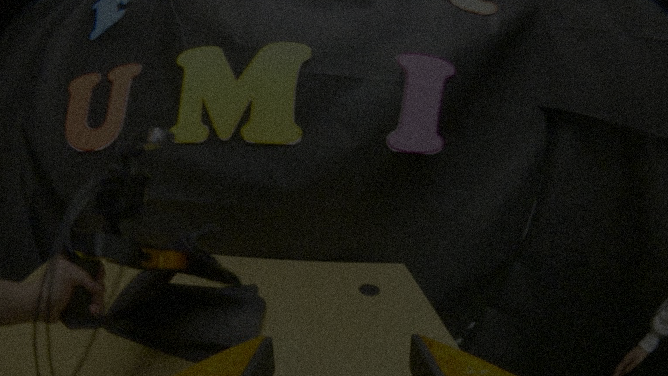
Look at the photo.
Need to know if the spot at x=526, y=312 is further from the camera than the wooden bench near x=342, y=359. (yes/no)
Yes.

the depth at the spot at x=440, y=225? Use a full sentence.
The spot at x=440, y=225 appears at a camera distance of 73.7 cm.

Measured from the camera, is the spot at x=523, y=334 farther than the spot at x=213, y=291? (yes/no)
Yes.

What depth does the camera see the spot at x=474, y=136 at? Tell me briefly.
The spot at x=474, y=136 sits 66.4 cm from the camera.

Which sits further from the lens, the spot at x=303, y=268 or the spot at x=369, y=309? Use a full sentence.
In this photo, of the spot at x=369, y=309 and the spot at x=303, y=268, the more distant one is the spot at x=303, y=268.

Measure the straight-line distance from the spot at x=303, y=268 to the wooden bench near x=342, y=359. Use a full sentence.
distance from the spot at x=303, y=268 to the wooden bench near x=342, y=359 is roughly 34.5 cm

